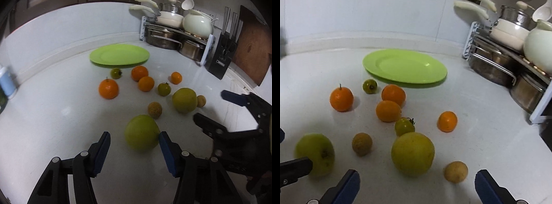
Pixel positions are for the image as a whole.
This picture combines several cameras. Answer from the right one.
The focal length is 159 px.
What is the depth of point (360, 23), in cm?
44.1
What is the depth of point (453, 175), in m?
0.178
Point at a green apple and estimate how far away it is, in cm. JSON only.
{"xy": [316, 154], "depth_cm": 13.6}
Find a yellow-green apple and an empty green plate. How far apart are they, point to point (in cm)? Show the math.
Yellow-green apple: pixel (413, 154), depth ≈ 16.1 cm
Empty green plate: pixel (405, 66), depth ≈ 40.9 cm
Gap across the image ≈ 19.2 cm
Depth gap = 40.9 - 16.1 = 24.8 cm
Straight-line distance = √(gap across the image² + depth gap²) = √(19.2² + 24.8²) = 31.4 cm
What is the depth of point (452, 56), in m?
0.591
